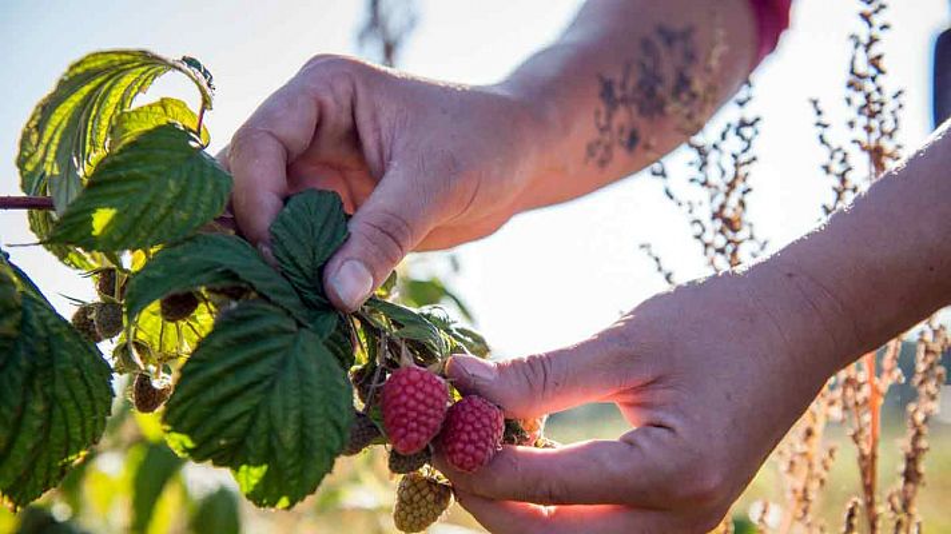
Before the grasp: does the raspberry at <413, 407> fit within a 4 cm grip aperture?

Yes.

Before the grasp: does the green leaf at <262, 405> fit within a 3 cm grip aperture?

No.

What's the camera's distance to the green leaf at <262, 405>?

That's 41.0 cm.

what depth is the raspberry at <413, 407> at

About 43.1 cm from the camera.

